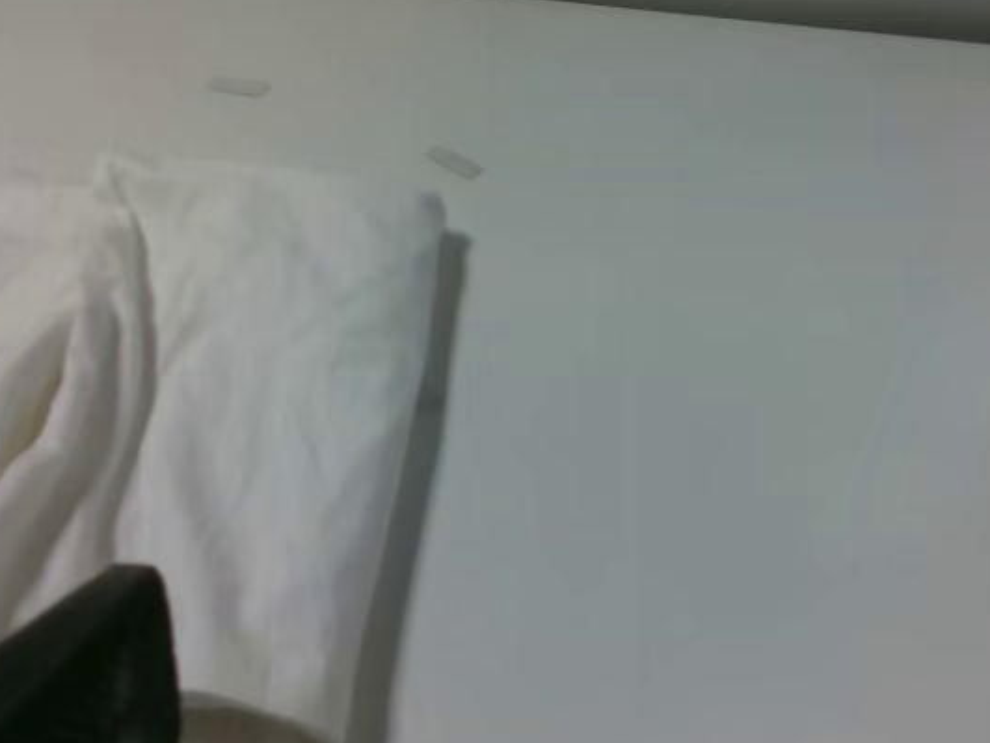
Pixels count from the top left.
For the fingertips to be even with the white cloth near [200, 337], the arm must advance 0.29 metres.
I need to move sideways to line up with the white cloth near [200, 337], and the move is 0.14 metres left.
